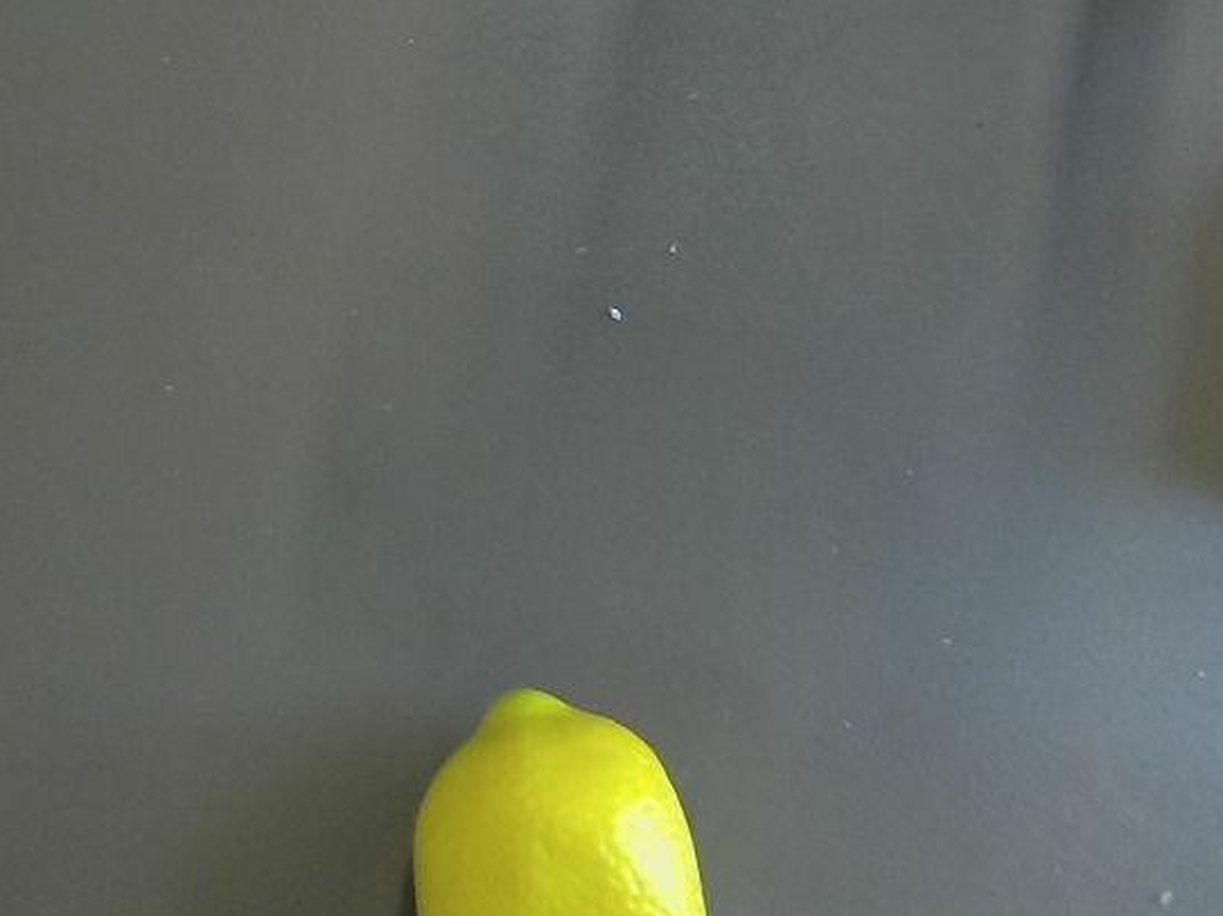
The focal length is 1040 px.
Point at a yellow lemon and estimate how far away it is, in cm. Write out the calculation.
Location: (556, 872)
Endpoints: (416, 849), (691, 849)
Apparent span = 691 - 416 = 275 px
True span: about 5.7 cm
Distance = focal length * true span / apparent span = 1040 * 5.7 / 275 = 21.6 cm
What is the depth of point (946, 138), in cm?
28.4
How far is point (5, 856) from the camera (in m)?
0.257
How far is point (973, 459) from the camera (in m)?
0.275
